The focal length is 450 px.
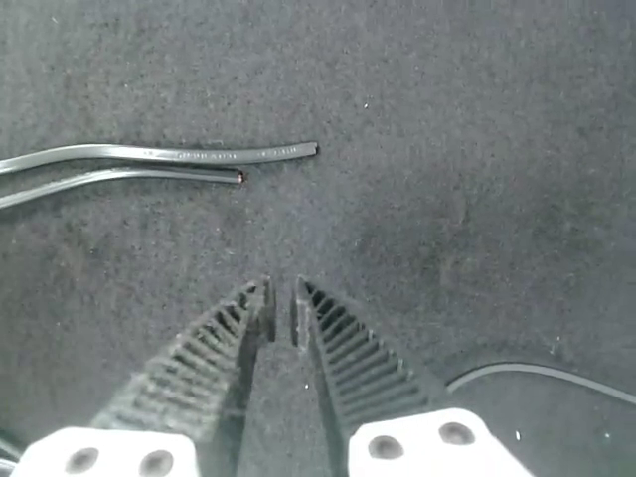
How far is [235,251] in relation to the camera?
16.3cm

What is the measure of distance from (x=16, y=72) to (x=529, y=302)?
203mm

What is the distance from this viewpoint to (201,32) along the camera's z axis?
0.16 metres

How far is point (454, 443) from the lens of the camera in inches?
3.08

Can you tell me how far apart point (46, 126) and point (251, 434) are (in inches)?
5.32

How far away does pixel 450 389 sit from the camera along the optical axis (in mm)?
163

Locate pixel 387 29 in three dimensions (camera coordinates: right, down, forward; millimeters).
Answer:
(20, -74, 158)

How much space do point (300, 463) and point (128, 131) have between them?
13.6 cm

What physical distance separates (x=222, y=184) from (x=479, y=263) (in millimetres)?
97

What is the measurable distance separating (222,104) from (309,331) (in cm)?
9.1

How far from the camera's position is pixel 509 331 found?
161mm

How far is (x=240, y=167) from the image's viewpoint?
16.1cm

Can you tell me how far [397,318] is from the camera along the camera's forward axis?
6.38 inches

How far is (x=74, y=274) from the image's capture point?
0.17 metres

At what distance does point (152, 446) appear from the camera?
0.241ft

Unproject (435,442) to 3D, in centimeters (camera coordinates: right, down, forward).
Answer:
(1.8, 3.4, 7.6)

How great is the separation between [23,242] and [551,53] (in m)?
0.20

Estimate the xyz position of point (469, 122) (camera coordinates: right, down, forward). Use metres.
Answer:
(0.050, -0.041, 0.158)
